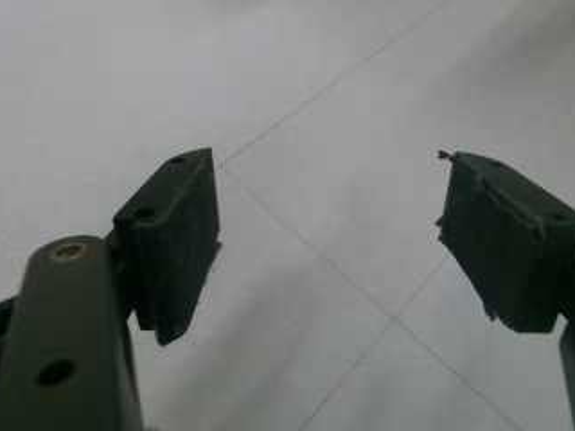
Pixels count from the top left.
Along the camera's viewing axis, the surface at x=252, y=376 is 13 cm out.
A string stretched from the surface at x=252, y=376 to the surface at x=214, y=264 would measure 4 cm.
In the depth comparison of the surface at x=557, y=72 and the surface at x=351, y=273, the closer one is the surface at x=351, y=273.
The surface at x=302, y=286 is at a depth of 14 cm.
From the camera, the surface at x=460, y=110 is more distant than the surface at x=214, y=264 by 4 cm.
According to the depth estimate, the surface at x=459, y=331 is 13 cm from the camera.
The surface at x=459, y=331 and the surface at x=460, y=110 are 11 cm apart.
